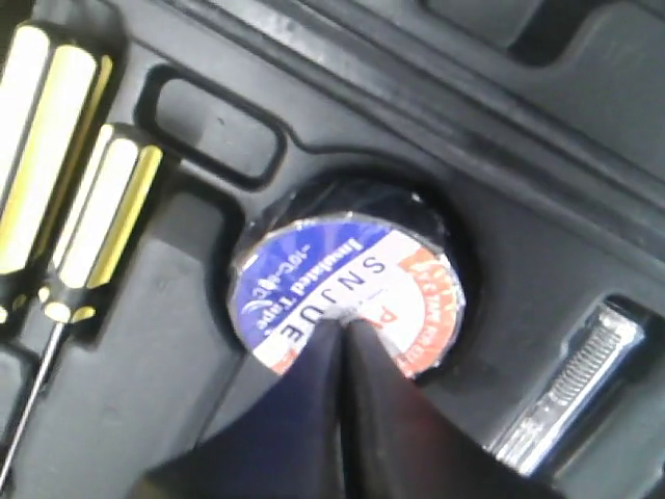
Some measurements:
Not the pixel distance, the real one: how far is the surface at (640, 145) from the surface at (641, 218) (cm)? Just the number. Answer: 1.5
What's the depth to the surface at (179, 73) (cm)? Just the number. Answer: 12.2
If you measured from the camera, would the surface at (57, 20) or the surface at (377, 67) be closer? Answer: surface at (377, 67)
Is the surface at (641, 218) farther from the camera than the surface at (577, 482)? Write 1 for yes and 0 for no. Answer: 0
